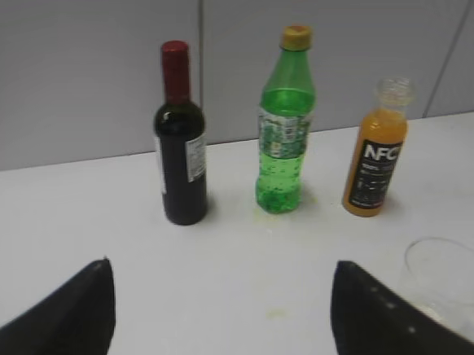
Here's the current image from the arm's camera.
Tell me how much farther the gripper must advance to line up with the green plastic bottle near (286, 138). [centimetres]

35.9 centimetres

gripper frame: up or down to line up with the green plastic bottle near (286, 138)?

down

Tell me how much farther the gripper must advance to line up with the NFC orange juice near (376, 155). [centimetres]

35.8 centimetres

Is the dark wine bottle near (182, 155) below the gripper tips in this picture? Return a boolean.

false

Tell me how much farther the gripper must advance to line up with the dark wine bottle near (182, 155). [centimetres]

33.8 centimetres

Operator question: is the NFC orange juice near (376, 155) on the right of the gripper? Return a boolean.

true

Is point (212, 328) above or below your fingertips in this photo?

below

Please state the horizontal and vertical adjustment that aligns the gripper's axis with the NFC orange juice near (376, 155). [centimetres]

right 18.7 centimetres; down 6.3 centimetres

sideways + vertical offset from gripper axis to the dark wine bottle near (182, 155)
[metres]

left 0.043 metres; down 0.057 metres

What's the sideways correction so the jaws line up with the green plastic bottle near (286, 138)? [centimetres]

right 7.9 centimetres

